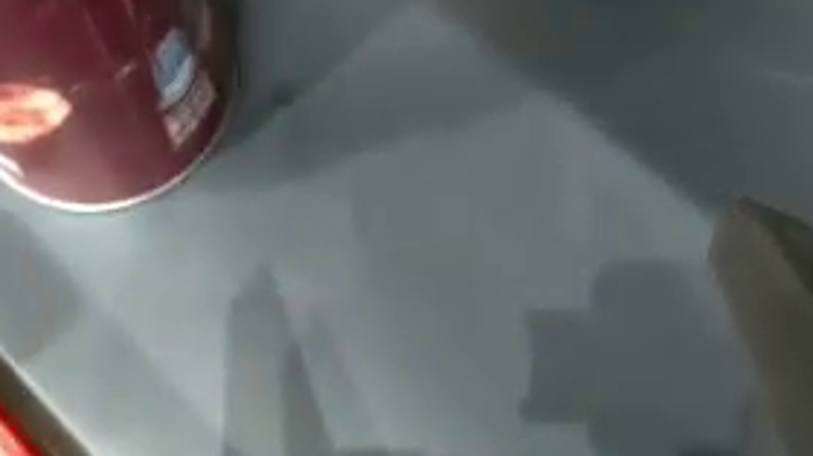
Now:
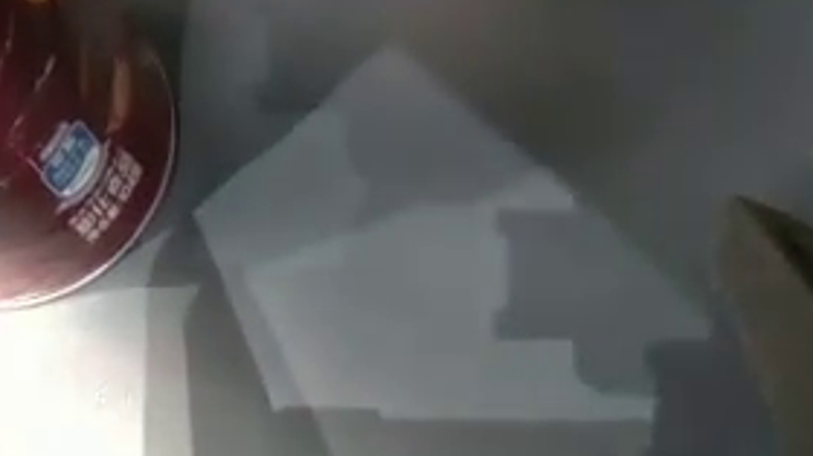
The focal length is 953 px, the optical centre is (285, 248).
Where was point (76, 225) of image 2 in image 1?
[169, 125]
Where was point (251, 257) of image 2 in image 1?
[298, 171]
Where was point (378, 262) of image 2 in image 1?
[399, 173]
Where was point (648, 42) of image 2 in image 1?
[608, 6]
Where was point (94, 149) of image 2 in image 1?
[188, 59]
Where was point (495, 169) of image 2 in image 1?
[489, 103]
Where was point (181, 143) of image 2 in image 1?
[239, 92]
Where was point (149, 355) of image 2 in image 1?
[218, 247]
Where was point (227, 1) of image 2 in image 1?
out of view
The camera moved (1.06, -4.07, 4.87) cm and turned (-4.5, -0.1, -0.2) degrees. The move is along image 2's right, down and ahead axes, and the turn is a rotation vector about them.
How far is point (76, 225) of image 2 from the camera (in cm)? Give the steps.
Match in image 1: (169, 125)
Lens distortion: small
Without the rotation = (169, 125) rotated by (4.5, 0.1, 0.2) degrees = (170, 48)
Shift in y = 48 - 225 = -177 px
Pixels from centre = 48 - 248 = -200 px
Depth = (focal length * move down - pixels from centre * move ahead) / shift = (953 * (-4.07) - (-200) * 4.87) / (-177) = (-3878.71 - (-974)) / (-177) = -2904.71 / (-177) = 16.4 cm
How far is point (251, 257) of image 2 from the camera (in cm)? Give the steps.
Match in image 1: (298, 171)
Lens distortion: small
Without the rotation = (298, 171) rotated by (4.5, 0.1, 0.2) degrees = (300, 95)
Shift in y = 95 - 257 = -162 px
Pixels from centre = 95 - 248 = -153 px
Depth = (focal length * move down - pixels from centre * move ahead) / shift = (953 * (-4.07) - (-153) * 4.87) / (-162) = (-3878.71 - (-745.11)) / (-162) = -3133.6 / (-162) = 19.3 cm
